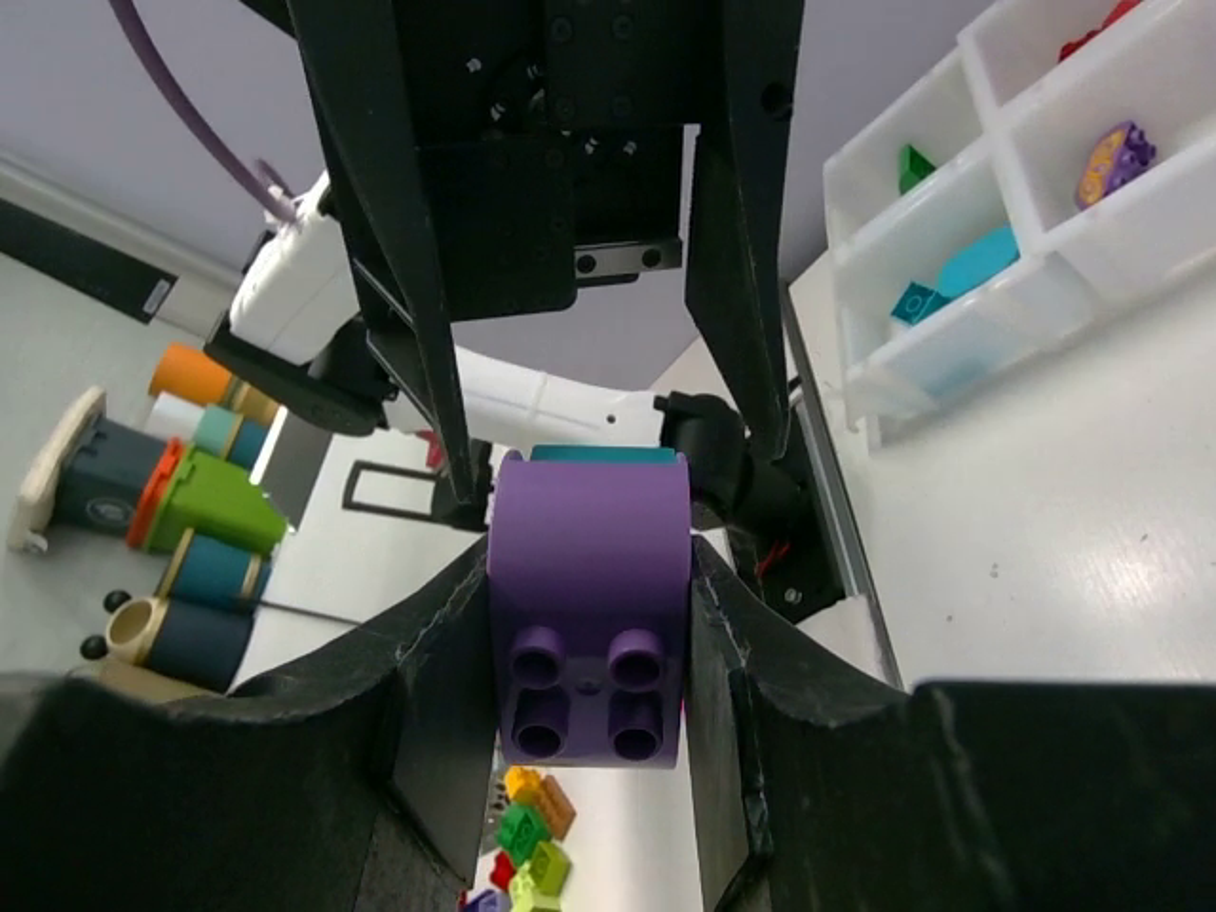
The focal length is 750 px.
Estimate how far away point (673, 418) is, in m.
0.540
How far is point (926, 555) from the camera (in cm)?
49.6
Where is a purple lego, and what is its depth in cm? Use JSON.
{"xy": [589, 574], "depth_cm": 11.5}
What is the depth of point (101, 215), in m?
0.696
